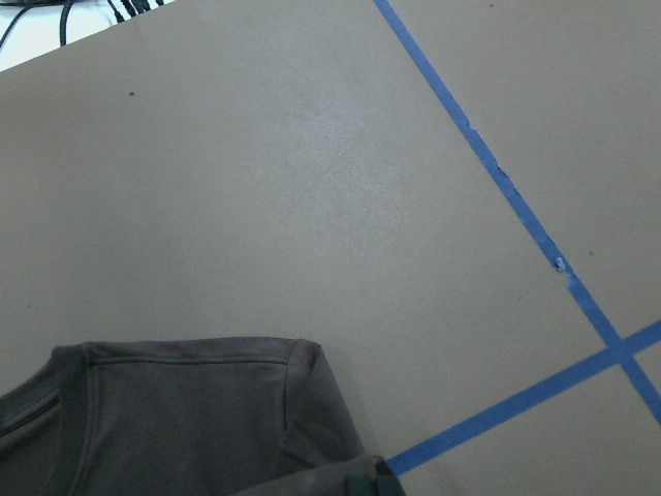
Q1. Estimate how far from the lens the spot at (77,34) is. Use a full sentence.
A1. The spot at (77,34) lies at roughly 0.416 m from the camera.

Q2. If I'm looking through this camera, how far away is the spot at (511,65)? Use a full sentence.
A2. In camera coordinates, the spot at (511,65) has a depth of 0.359 m.

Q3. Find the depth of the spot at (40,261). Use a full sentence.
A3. Along the camera's viewing axis, the spot at (40,261) is 0.328 m out.

